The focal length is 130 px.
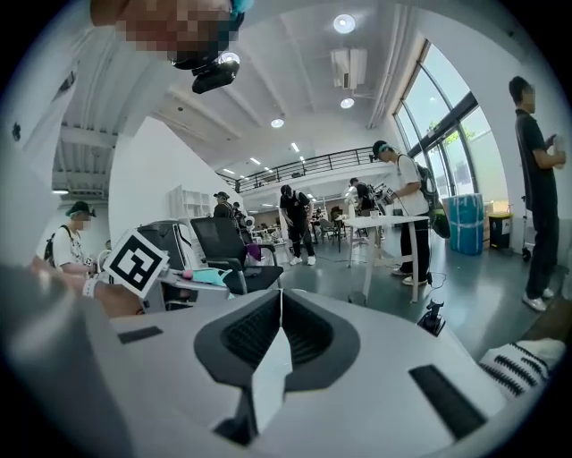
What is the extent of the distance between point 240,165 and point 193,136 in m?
2.724

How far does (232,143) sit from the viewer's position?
5.695 meters

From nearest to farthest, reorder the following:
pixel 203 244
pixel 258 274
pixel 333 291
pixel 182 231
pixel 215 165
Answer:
1. pixel 203 244
2. pixel 258 274
3. pixel 333 291
4. pixel 182 231
5. pixel 215 165

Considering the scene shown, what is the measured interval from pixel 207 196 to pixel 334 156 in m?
5.180

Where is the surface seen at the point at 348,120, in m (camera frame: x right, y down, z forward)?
(2.712, -4.619, 4.674)

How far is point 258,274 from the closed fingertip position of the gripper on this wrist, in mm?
1036

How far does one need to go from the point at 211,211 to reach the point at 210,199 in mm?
383

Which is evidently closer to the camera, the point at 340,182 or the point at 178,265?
the point at 178,265

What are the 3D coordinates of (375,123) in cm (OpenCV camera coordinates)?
(377.3, -429.9, 421.8)

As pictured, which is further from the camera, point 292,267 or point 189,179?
point 189,179

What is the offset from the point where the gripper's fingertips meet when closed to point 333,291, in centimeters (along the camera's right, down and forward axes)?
(53.0, 65.3, 123.7)

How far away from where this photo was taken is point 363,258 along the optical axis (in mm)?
2125

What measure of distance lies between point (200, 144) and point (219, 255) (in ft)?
23.287

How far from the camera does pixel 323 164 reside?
553.7 centimetres

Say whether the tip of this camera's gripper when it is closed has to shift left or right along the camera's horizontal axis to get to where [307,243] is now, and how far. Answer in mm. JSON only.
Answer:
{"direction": "right", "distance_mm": 410}

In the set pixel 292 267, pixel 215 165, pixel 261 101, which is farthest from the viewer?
pixel 215 165

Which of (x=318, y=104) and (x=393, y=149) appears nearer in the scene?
(x=393, y=149)

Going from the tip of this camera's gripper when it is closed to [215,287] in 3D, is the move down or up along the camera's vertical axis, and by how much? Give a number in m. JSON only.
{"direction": "down", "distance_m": 0.049}

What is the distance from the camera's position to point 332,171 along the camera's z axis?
203.03 inches

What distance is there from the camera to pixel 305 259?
2.642 m

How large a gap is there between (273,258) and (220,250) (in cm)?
49.0

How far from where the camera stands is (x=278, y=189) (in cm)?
604.3

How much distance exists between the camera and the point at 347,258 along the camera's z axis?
2296 millimetres

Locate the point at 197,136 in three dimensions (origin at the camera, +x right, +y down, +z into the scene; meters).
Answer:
(-3.966, -4.068, 4.795)

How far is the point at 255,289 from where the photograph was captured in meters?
0.814

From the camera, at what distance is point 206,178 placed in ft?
11.629

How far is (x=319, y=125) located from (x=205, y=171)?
197.72 inches
